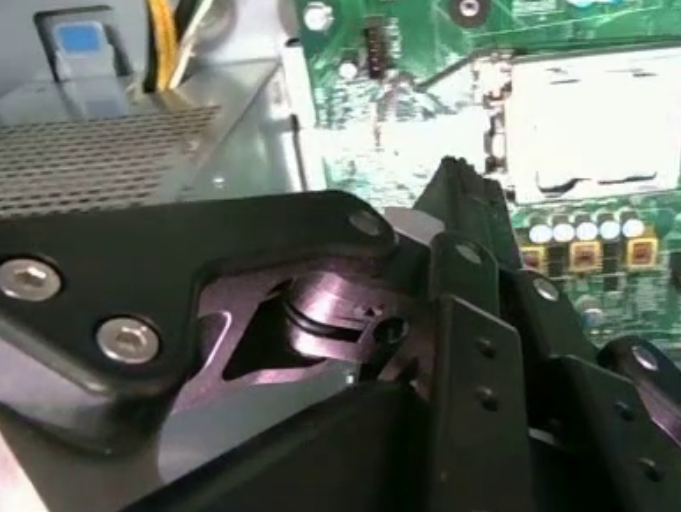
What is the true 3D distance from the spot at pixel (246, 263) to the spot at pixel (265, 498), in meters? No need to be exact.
About 0.03 m.
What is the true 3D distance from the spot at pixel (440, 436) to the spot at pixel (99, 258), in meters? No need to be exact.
About 0.04 m.
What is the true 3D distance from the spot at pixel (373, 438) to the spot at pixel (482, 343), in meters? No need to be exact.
About 0.02 m.
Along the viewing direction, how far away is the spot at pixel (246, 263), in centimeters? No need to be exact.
About 9 cm.
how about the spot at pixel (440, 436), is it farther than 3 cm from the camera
Yes.
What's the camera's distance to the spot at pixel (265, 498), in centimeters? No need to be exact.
About 7 cm.
